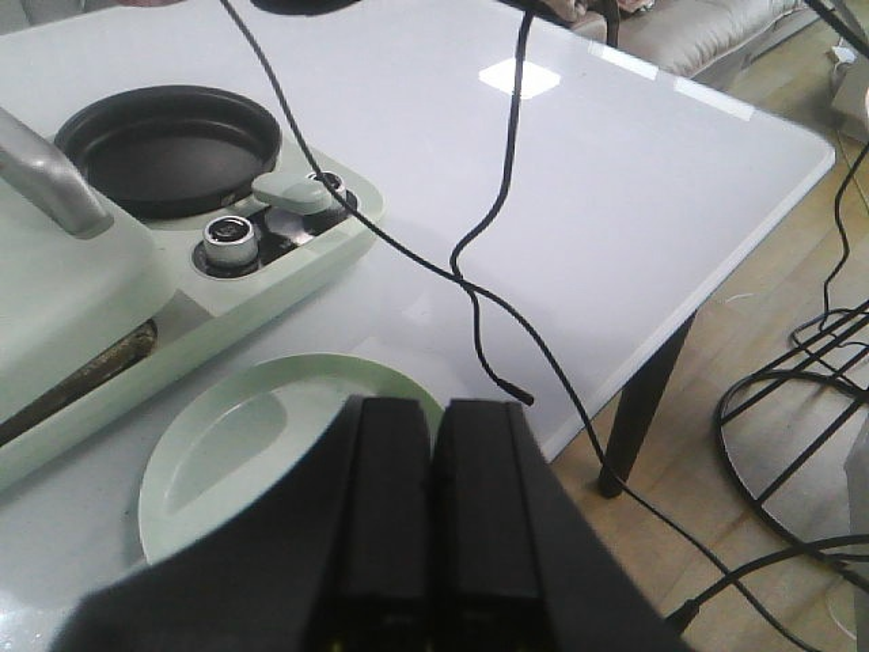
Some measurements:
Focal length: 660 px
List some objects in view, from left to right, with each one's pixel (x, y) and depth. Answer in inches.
1. black frying pan: [167, 151], 21.7 in
2. light green plate: [246, 431], 16.7 in
3. beige cushion: [592, 25], 54.5 in

